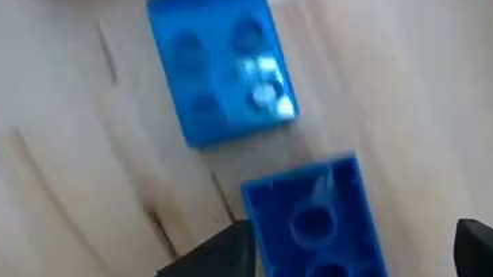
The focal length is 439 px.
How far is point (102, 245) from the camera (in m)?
0.131
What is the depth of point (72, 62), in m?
0.131
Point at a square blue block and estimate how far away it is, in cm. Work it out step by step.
Pixel: (221, 56)
Edges: (166, 74), (278, 43)
Span in the image = √((278 - 166)² + (74 - 43)²) = 116 px
Physical span ≈ 3.1 cm
Distance = focal length × physical span / span in the image = 439 × 3.1 / 116 = 11.7 cm
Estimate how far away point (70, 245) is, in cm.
13.0
